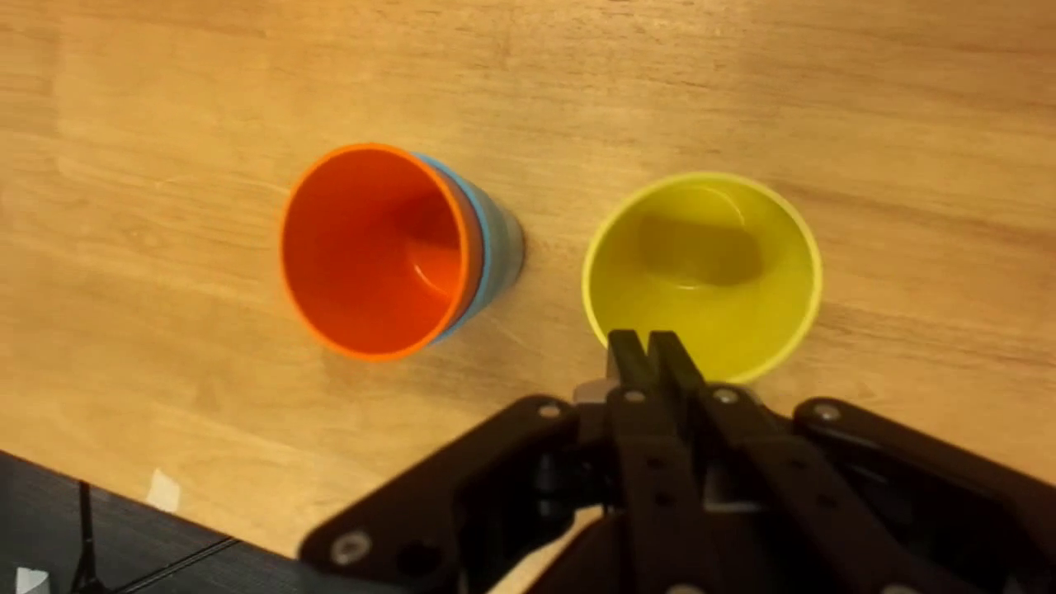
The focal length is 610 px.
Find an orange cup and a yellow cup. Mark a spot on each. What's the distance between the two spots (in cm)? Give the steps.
Orange cup: at (383, 250), depth ≈ 28.5 cm
Yellow cup: at (702, 269), depth ≈ 27.9 cm
Difference in the image plane ≈ 14.9 cm
Depth difference = 28.5 - 27.9 = 0.6 cm
Distance = √(difference in the image plane² + depth difference²) = √(14.9² + 0.6²) = 14.9 cm
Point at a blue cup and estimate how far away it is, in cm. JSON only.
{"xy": [500, 244], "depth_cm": 24.6}
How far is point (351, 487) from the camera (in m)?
0.352
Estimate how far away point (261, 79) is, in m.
0.340
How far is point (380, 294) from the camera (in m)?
0.269
